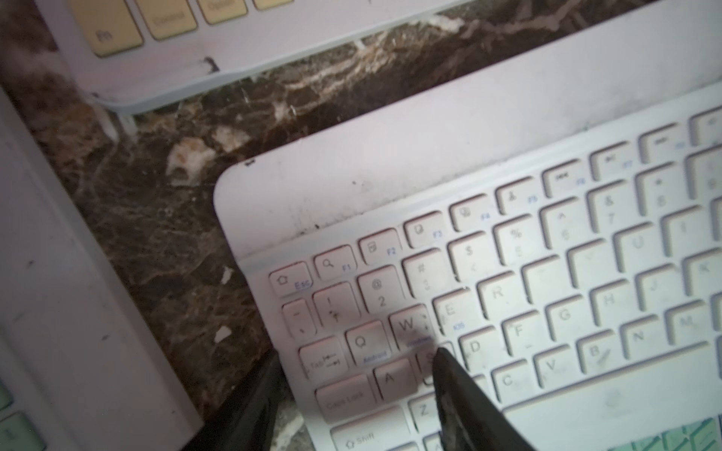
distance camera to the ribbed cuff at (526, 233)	no ribbed cuff visible
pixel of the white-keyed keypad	(547, 254)
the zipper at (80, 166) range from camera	not visible
